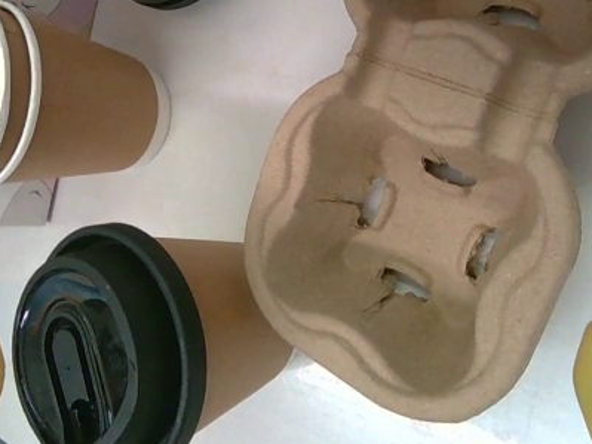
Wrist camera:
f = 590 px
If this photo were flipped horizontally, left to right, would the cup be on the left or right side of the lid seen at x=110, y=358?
right
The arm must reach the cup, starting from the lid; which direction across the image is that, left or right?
left
